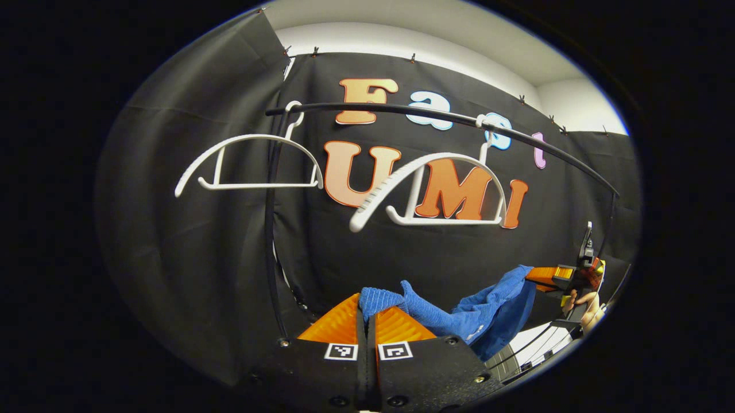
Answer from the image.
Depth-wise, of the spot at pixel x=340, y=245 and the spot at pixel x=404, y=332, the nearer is the spot at pixel x=404, y=332.
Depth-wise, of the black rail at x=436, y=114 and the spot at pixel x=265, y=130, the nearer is the black rail at x=436, y=114.
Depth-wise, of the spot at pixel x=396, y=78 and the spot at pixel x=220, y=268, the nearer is the spot at pixel x=220, y=268.
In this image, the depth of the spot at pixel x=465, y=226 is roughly 778 millimeters.
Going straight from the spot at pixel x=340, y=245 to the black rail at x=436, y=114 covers 754 millimeters.
